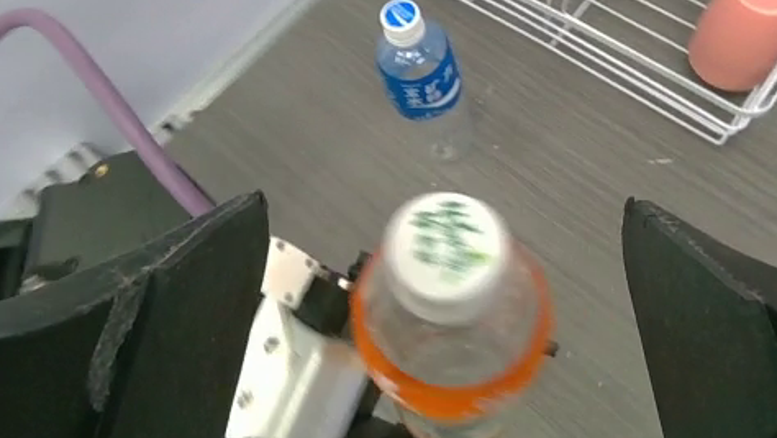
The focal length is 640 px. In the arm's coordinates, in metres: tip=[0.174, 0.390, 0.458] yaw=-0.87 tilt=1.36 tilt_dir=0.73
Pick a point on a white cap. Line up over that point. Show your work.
White cap: pixel (448, 246)
Going straight down, the gripper lands at: (450, 227)
Offset right in the picture ≈ 0.000 m
Offset up in the picture ≈ -0.005 m
Picture right, in the arm's axes = (cos(yaw), sin(yaw)) = (cos(-0.87), sin(-0.87)) = (0.645, -0.764)
Picture up, in the arm's axes = (-sin(yaw), cos(yaw)) = (0.764, 0.645)
Move = offset right · picture right + offset up · picture up = 0.000 · (0.645, -0.764) + (-0.005) · (0.764, 0.645) = (-0.004, -0.003) m
Target = tip + move = (0.174, 0.390) + (-0.004, -0.003) = (0.170, 0.387) m
Distance to move = √((-0.004)² + (-0.003)²) = 0.005 m
Lined up before moving (within 0.02 m)? 0.005 < 0.02, so yes
